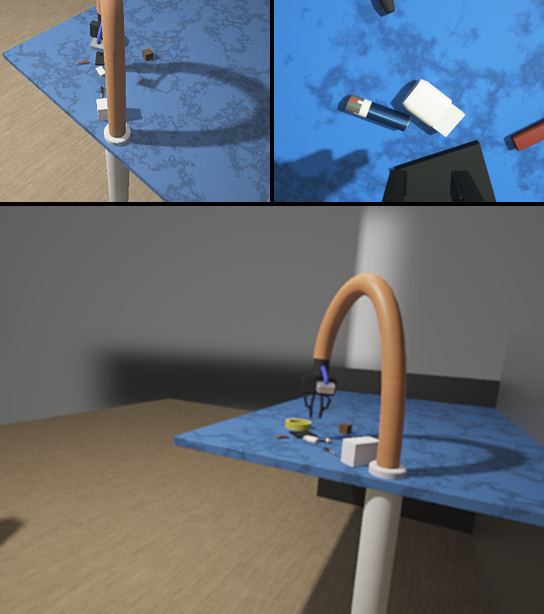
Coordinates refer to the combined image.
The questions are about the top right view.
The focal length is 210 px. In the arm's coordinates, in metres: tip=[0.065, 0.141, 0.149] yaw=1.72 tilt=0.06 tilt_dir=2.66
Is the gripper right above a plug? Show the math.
Plug: at (432, 107)
Where the gripper would land: (418, 126)
Gap right in the picture ≈ 0.009 m
Gap up in the picture ≈ 0.022 m
Picture right, in the arm's axes = (cos(yaw), sin(yaw)) = (cos(1.72), sin(1.72)) = (-0.149, 0.989)
Picture up, in the arm's axes = (-sin(yaw), cos(yaw)) = (-0.989, -0.149)
Move = gap right × picture right + gap up × picture up = 0.009 × (-0.149, 0.989) + 0.022 × (-0.989, -0.149) = (-0.023, 0.006) m
New position = tip + move = (0.065, 0.141) + (-0.023, 0.006) = (0.042, 0.147) m
Distance to move = √((-0.023)² + 0.006²) = 0.024 m
Lined up (within 0.02 m)? 0.024 ≥ 0.02, so no
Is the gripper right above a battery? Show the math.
Battery: at (378, 112)
Where the gripper would land: (418, 126)
Gap right in the picture ≈ -0.034 m
Gap up in the picture ≈ 0.017 m
Picture right, in the arm's axes = (cos(yaw), sin(yaw)) = (cos(1.72), sin(1.72)) = (-0.149, 0.989)
Picture up, in the arm's axes = (-sin(yaw), cos(yaw)) = (-0.989, -0.149)
Move = gap right × picture right + gap up × picture up = -0.034 × (-0.149, 0.989) + 0.017 × (-0.989, -0.149) = (-0.012, -0.036) m
New position = tip + move = (0.065, 0.141) + (-0.012, -0.036) = (0.053, 0.105) m
Distance to move = √((-0.012)² + (-0.036)²) = 0.038 m
Lined up (within 0.02 m)? 0.038 ≥ 0.02, so no
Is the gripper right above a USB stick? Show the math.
USB stick: at (528, 136)
Where the gripper would land: (418, 126)
Gap right in the picture ≈ 0.094 m
Gap up in the picture ≈ -0.007 m
Picture right, in the arm's axes = (cos(yaw), sin(yaw)) = (cos(1.72), sin(1.72)) = (-0.149, 0.989)
Picture up, in the arm's axes = (-sin(yaw), cos(yaw)) = (-0.989, -0.149)
Move = gap right × picture right + gap up × picture up = 0.094 × (-0.149, 0.989) + (-0.007) × (-0.989, -0.149) = (-0.007, 0.094) m
New position = tip + move = (0.065, 0.141) + (-0.007, 0.094) = (0.058, 0.235) m
Distance to move = √((-0.007)² + 0.094²) = 0.094 m
Lined up (within 0.02 m)? 0.094 ≥ 0.02, so no
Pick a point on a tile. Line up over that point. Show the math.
Tile: at (437, 173)
Where the gripper would land: (418, 126)
Gap right in the picture ≈ 0.017 m
Gap up in the picture ≈ -0.042 m
Picture right, in the arm's axes = (cos(yaw), sin(yaw)) = (cos(1.72), sin(1.72)) = (-0.149, 0.989)
Picture up, in the arm's axes = (-sin(yaw), cos(yaw)) = (-0.989, -0.149)
Move = gap right × picture right + gap up × picture up = 0.017 × (-0.149, 0.989) + (-0.042) × (-0.989, -0.149) = (0.039, 0.023) m
New position = tip + move = (0.065, 0.141) + (0.039, 0.023) = (0.104, 0.164) m
Distance to move = √(0.039² + 0.023²) = 0.045 m
Lined up before the move (within 0.02 m)? 0.045 ≥ 0.02, so no
